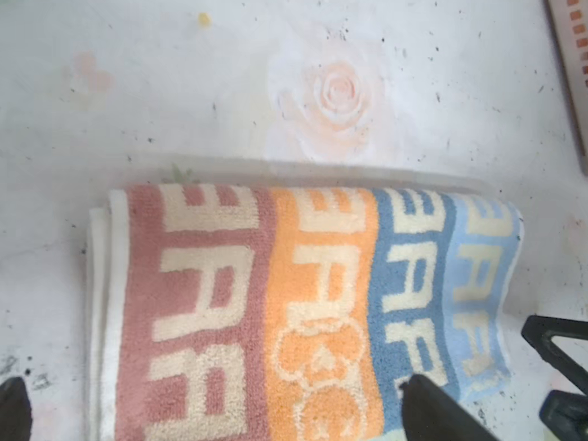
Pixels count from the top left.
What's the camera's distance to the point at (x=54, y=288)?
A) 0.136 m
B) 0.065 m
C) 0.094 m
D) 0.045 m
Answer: A
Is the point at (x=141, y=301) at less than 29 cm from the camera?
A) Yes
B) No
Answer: A
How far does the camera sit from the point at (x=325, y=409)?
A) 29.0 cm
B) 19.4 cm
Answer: B
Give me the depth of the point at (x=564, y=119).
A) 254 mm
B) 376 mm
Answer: B
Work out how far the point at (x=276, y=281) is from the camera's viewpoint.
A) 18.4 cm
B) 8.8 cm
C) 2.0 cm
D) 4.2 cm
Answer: A
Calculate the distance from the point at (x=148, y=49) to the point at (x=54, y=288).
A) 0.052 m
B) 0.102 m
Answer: B
